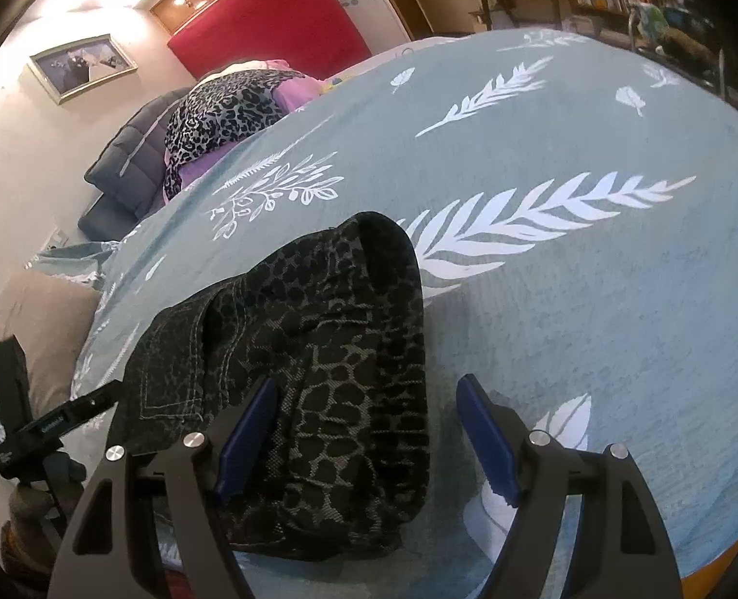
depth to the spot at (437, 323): 16 cm.
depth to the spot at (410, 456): 9 cm.
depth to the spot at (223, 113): 79 cm.
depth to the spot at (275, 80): 81 cm.
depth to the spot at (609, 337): 10 cm.
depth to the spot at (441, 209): 22 cm.
